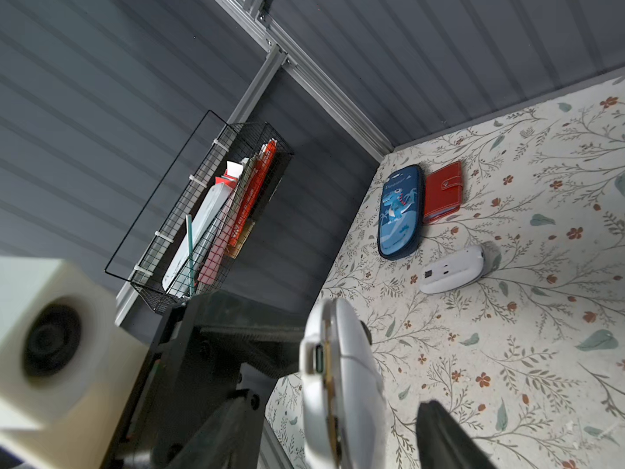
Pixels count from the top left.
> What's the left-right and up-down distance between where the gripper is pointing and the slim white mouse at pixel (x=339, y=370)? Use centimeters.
right: 0.1 centimetres, up: 2.0 centimetres
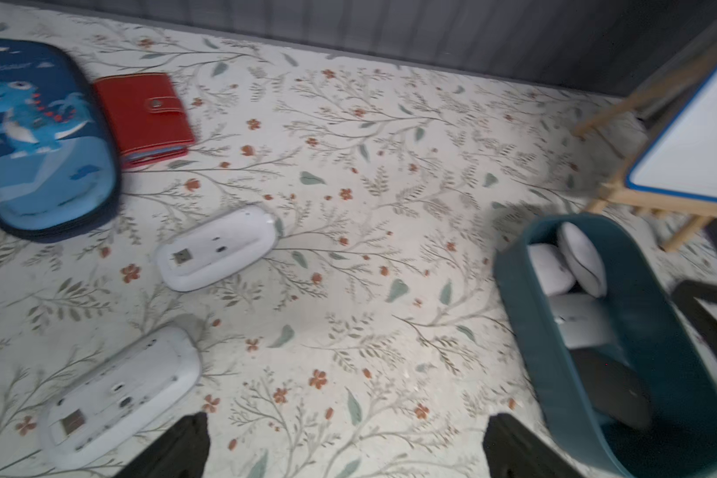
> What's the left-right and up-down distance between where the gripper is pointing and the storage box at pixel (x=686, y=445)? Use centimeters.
right: 33.3 centimetres, down: 19.0 centimetres
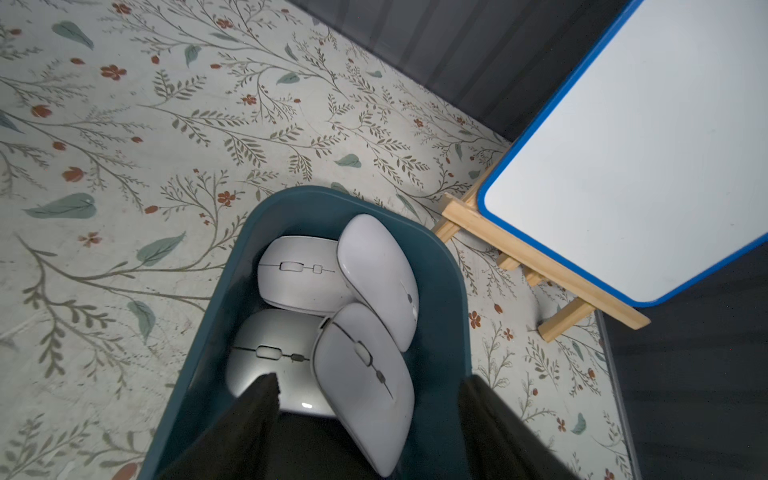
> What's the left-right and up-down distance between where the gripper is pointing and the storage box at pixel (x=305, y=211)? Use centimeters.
left: 5.2 centimetres, up: 1.3 centimetres
